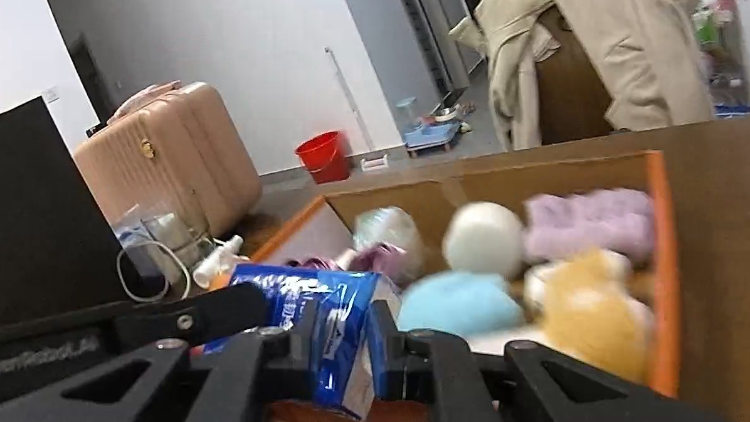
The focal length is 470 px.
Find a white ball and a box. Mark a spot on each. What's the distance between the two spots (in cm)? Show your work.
White ball: at (485, 236), depth ≈ 33.0 cm
Box: at (665, 251), depth ≈ 19.8 cm
Gap across the image ≈ 6.2 cm
Depth gap = 33.0 - 19.8 = 13.2 cm
Straight-line distance = √(gap across the image² + depth gap²) = √(6.2² + 13.2²) = 14.6 cm
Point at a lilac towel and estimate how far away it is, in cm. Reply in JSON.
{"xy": [588, 223], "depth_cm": 29.8}
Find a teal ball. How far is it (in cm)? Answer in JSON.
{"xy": [459, 301], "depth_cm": 29.8}
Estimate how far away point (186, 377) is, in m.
0.082
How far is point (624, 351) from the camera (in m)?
0.185
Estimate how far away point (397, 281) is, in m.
0.348
